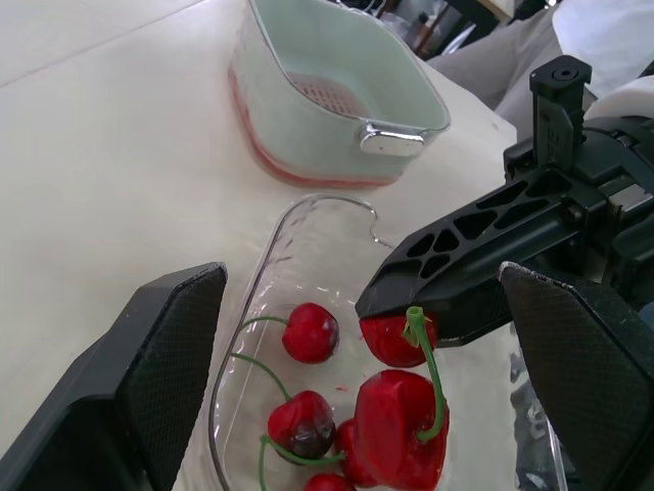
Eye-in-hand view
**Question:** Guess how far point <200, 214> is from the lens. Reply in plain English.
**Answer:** The camera sees point <200, 214> at a depth of 24.4 cm.

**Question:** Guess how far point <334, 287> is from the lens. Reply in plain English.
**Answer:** The camera sees point <334, 287> at a depth of 25.8 cm.

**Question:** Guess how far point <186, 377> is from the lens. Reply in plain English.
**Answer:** The camera sees point <186, 377> at a depth of 7.3 cm.

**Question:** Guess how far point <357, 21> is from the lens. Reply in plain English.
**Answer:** The camera sees point <357, 21> at a depth of 35.8 cm.

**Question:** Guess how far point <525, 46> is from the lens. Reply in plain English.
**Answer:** The camera sees point <525, 46> at a depth of 88.9 cm.

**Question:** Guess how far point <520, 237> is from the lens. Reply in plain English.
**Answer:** The camera sees point <520, 237> at a depth of 11.1 cm.

